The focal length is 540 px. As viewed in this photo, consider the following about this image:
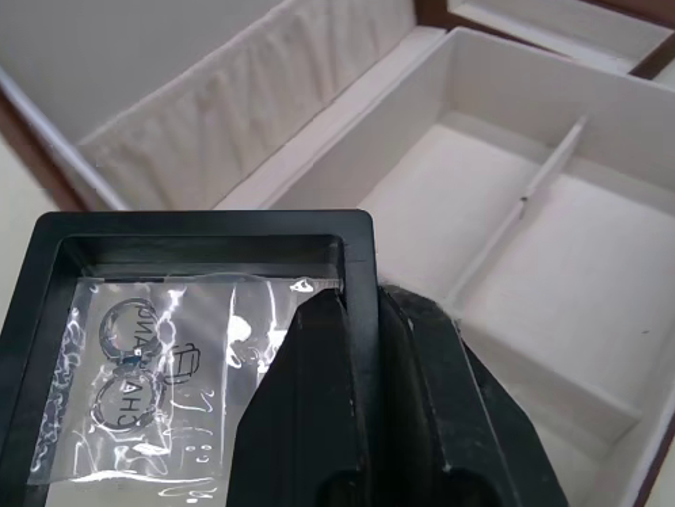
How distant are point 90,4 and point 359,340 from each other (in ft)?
0.482

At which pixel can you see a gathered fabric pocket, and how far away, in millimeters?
(246,83), 225 millimeters

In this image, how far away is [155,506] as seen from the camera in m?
0.089

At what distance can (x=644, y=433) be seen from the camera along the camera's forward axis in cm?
17.1

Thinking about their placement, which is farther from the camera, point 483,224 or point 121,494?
point 483,224

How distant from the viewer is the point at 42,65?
161 mm

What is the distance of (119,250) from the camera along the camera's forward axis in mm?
106

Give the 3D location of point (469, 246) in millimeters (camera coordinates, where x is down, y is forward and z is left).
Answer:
(-4, 267, -65)

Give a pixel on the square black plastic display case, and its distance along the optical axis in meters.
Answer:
[172, 389], 0.098 meters

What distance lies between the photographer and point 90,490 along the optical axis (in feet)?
0.293

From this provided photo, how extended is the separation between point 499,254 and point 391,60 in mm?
119

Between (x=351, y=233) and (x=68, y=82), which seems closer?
(x=351, y=233)

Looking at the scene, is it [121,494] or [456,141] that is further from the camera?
[456,141]

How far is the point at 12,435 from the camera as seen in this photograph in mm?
84

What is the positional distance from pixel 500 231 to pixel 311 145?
9.5cm

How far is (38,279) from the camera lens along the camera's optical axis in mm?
96

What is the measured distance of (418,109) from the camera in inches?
11.45

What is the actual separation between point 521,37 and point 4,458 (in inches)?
14.77

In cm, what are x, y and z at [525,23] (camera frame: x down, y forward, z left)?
(-16.0, 37.5, -13.0)
